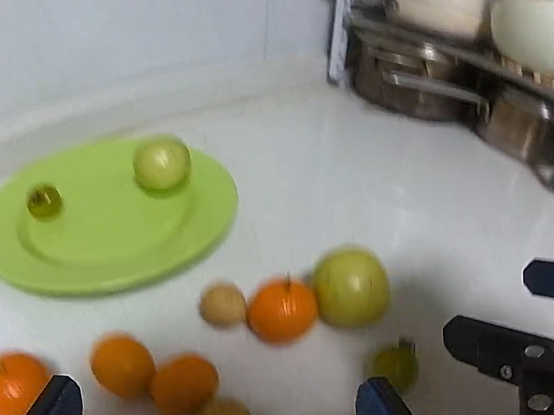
less depth (the white counter @ (293, 188) vs the small dark green fruit @ (45, 202)) - The small dark green fruit.
distance between the pale green apple @ (162, 165) and the green plate @ (93, 271) - 11.4 centimetres.
width of the pale green apple @ (162, 165) - 5.0 centimetres.
